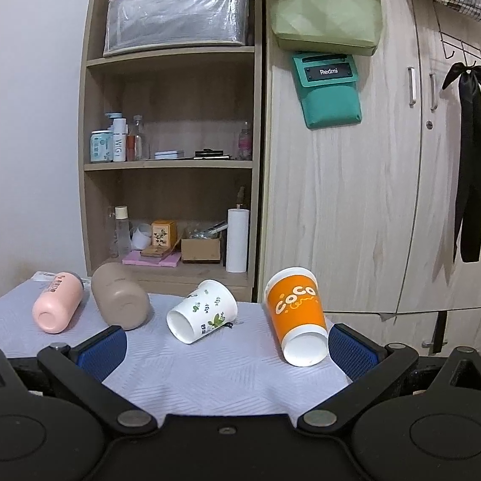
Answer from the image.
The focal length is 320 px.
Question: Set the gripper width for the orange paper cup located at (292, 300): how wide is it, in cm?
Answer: approximately 7.1cm

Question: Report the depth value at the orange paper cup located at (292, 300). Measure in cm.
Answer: approximately 41.5cm

